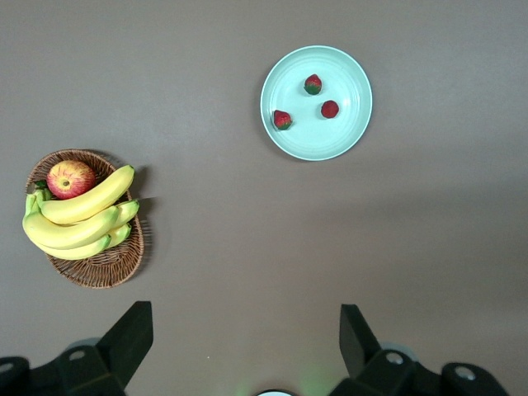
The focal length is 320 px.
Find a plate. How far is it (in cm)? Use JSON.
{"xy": [316, 138], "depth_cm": 59.8}
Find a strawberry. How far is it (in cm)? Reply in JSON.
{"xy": [312, 84], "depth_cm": 55.4}
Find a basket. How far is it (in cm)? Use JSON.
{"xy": [105, 270], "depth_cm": 65.3}
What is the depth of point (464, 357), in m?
0.686
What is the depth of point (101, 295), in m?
0.678
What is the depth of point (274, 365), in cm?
70.2
